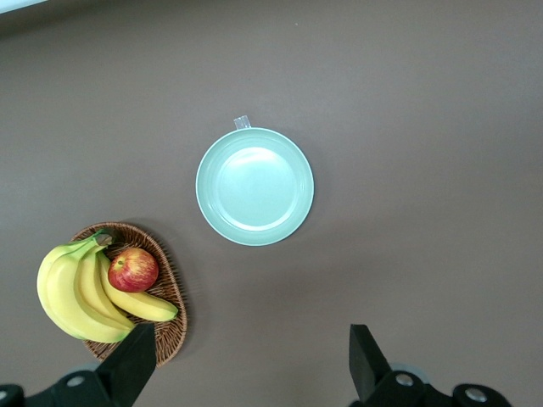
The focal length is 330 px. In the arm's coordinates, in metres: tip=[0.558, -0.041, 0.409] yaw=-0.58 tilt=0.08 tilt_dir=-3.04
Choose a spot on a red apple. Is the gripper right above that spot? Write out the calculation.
Red apple: pixel (132, 273)
Where the gripper would land: (283, 210)
Error right in the picture ≈ -0.243 m
Error up in the picture ≈ -0.091 m
Picture right, in the arm's axes = (cos(yaw), sin(yaw)) = (cos(-0.58), sin(-0.58)) = (0.836, -0.548)
Picture up, in the arm's axes = (-sin(yaw), cos(yaw)) = (0.548, 0.836)
Move = error right * picture right + error up * picture up = -0.243 * (0.836, -0.548) + (-0.091) * (0.548, 0.836) = (-0.253, 0.057) m
New position = tip + move = (0.558, -0.041) + (-0.253, 0.057) = (0.305, 0.016) m
Length of the move = sqrt((-0.253)^2 + 0.057^2) = 0.259 m
Lined up (within 0.02 m)? 0.259 >= 0.02, so no
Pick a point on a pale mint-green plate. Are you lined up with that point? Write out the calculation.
Pale mint-green plate: pixel (255, 188)
Where the gripper would land: (283, 210)
Error right in the picture ≈ -0.049 m
Error up in the picture ≈ 0.038 m
Picture right, in the arm's axes = (cos(yaw), sin(yaw)) = (cos(-0.58), sin(-0.58)) = (0.836, -0.548)
Picture up, in the arm's axes = (-sin(yaw), cos(yaw)) = (0.548, 0.836)
Move = error right * picture right + error up * picture up = -0.049 * (0.836, -0.548) + 0.038 * (0.548, 0.836) = (-0.020, 0.059) m
New position = tip + move = (0.558, -0.041) + (-0.020, 0.059) = (0.538, 0.018) m
Length of the move = sqrt((-0.020)^2 + 0.059^2) = 0.062 m
Lined up (within 0.02 m)? 0.062 >= 0.02, so no
